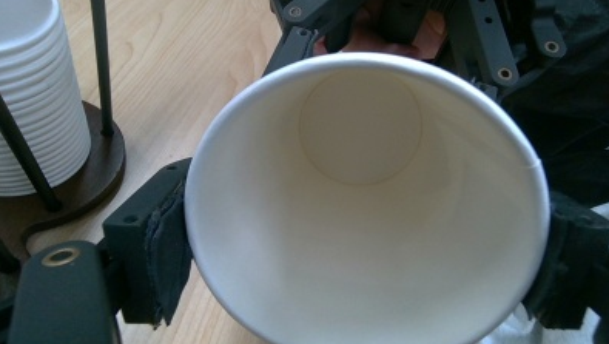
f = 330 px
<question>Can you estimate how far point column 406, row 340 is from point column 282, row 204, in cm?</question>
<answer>Approximately 4.5 cm.</answer>
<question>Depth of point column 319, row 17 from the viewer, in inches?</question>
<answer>It's 5.1 in away.</answer>
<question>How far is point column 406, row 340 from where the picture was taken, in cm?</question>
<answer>Roughly 7.4 cm.</answer>
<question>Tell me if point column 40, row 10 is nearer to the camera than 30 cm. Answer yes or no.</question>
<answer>yes</answer>
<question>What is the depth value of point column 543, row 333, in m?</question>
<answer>It's roughly 0.239 m from the lens.</answer>
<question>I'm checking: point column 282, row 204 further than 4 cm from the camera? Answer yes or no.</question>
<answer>yes</answer>
